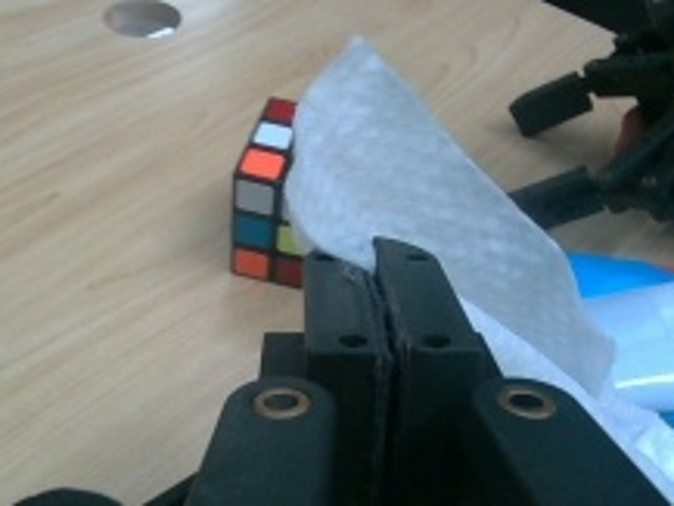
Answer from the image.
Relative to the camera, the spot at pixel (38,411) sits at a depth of twenty-four centimetres.
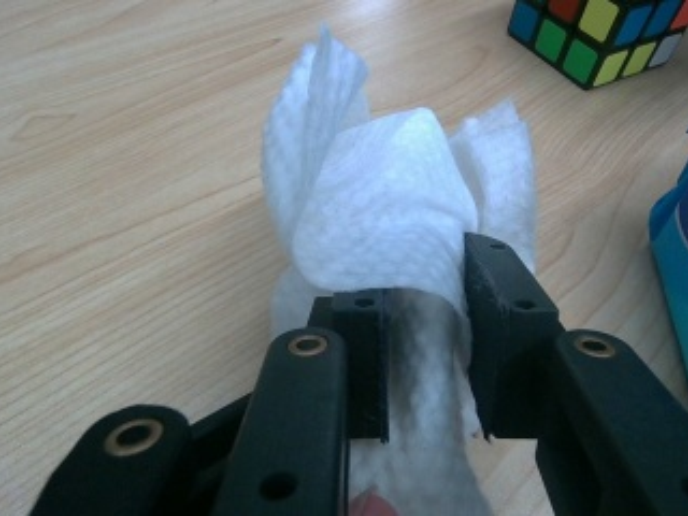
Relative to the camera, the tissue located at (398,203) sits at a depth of ten centimetres.
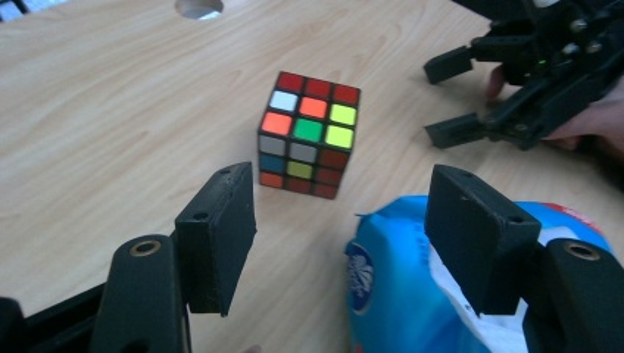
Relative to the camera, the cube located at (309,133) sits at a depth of eighteen centimetres.
